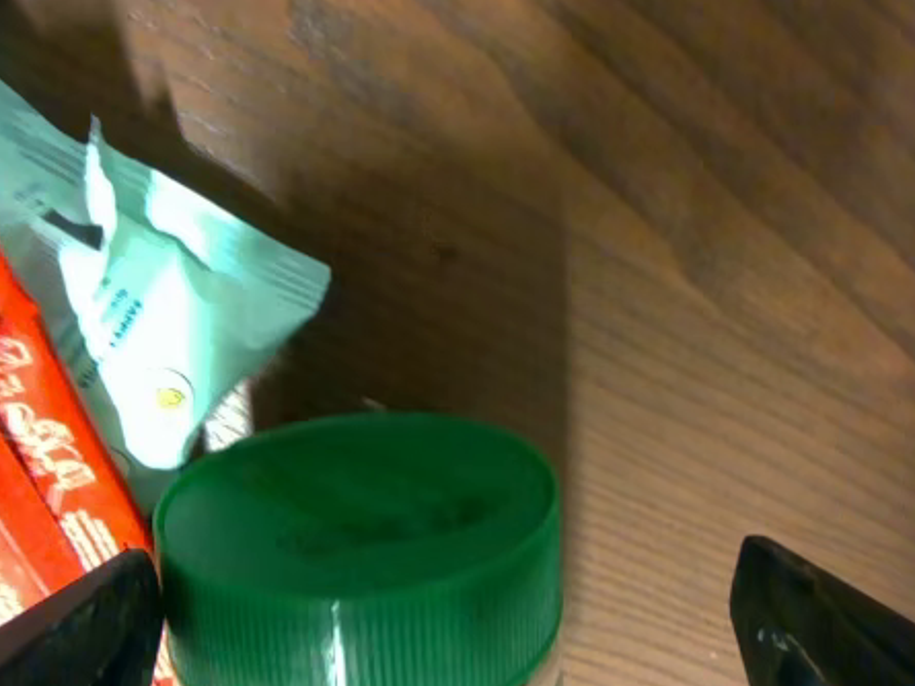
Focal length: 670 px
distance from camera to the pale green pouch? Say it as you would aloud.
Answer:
Eleven centimetres
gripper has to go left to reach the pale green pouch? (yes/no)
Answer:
Yes
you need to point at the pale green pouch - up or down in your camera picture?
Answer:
Up
